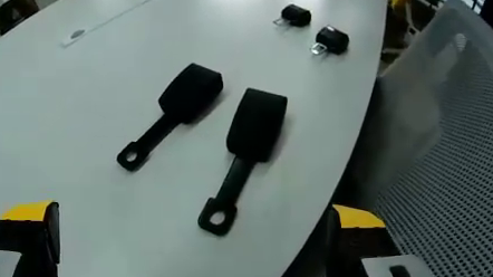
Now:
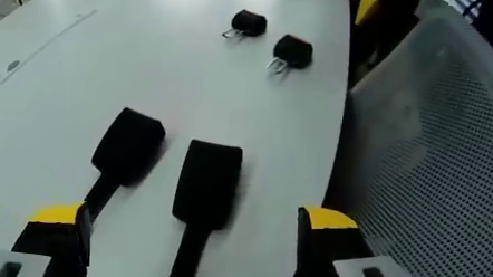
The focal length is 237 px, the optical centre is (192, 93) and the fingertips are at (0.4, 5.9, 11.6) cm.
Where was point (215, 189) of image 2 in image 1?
[263, 125]
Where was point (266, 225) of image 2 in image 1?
[302, 165]
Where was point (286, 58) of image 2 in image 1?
[326, 44]
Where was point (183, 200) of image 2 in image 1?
[236, 132]
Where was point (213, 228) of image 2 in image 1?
[258, 160]
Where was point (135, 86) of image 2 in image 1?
[194, 56]
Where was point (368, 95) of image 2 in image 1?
[392, 79]
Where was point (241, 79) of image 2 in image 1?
[287, 58]
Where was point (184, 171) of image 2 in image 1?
[238, 112]
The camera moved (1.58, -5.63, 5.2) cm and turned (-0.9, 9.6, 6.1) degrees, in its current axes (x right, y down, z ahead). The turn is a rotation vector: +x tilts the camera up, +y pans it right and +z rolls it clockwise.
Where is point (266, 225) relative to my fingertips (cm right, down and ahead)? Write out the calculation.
In image 1: (302, 165)
Lens distortion: too large to triangulate
Estimated depth ≈ 17.9 cm
Right of the camera ≈ 6.5 cm
Down from the camera ≈ 11.5 cm
Offset = (right, down, depth) − fingertips = (6.5, 11.5, 17.9) − (0.4, 5.9, 11.6) = (6.1, 5.6, 6.3) cm
Between the fingers? no
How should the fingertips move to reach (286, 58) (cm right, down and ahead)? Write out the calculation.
In image 1: (326, 44)
Lens distortion: too large to triangulate
Estimated depth ≈ 31.6 cm
Right of the camera ≈ 13.3 cm
Down from the camera ≈ -5.0 cm
Offset = (right, down, depth) − fingertips = (13.3, -5.0, 31.6) − (0.4, 5.9, 11.6) = (12.9, -10.9, 20.0) cm
Between the fingers? no
